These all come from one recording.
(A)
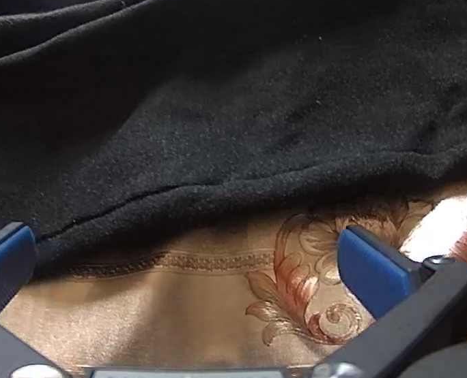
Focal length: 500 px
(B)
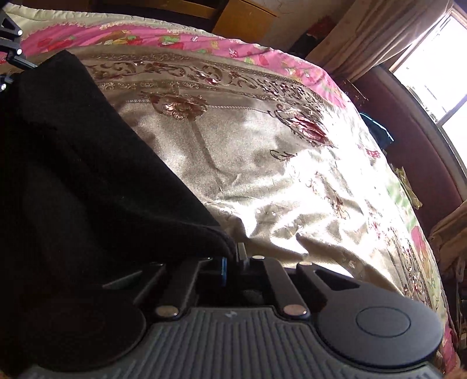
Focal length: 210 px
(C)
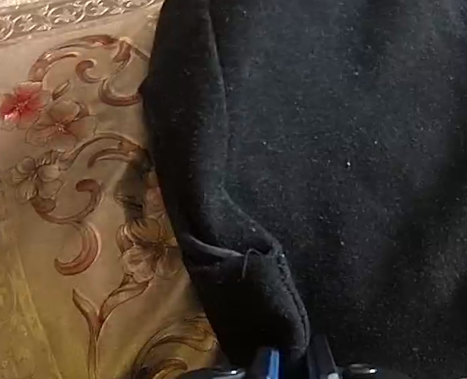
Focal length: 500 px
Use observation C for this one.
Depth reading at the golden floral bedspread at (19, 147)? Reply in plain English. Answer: Somewhere near 21.5 centimeters.
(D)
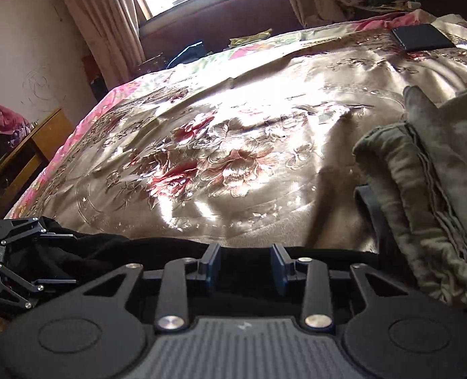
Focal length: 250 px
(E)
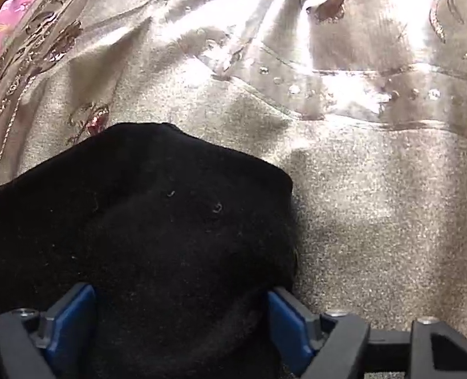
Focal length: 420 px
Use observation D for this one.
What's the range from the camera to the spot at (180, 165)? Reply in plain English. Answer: Roughly 42.3 centimeters from the viewpoint.
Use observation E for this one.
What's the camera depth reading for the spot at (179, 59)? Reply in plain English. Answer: Its depth is about 27.2 centimeters.
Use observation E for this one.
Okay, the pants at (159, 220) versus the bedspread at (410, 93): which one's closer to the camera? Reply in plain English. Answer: The pants are closer.
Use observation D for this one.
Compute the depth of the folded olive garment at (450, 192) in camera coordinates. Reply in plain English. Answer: 12.2 centimeters.
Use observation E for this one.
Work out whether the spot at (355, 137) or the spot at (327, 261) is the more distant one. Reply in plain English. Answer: The spot at (355, 137) is farther.
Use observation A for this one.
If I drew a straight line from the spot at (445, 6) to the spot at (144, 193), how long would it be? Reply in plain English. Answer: That's roughly 22.0 centimeters.
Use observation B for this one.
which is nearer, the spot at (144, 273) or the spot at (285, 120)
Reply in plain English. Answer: That would be the spot at (144, 273).
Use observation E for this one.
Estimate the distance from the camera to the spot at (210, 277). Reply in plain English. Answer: Somewhere near 13.0 centimeters.
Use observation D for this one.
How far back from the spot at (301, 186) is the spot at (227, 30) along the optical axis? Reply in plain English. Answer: 152.9 centimeters, approximately.
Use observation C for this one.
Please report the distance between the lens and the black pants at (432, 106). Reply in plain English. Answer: That's 16.8 centimeters.
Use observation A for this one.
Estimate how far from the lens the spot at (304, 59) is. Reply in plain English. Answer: Somewhere near 25.7 centimeters.
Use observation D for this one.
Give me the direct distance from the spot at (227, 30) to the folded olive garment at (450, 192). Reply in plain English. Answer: 217.2 centimeters
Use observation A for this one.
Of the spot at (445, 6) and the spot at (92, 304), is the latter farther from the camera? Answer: No.
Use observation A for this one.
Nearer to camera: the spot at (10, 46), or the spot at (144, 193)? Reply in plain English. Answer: That's the spot at (144, 193).
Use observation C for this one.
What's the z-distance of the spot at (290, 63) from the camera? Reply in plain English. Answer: The depth is 16.9 centimeters.
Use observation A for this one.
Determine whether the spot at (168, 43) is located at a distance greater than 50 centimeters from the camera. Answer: No.
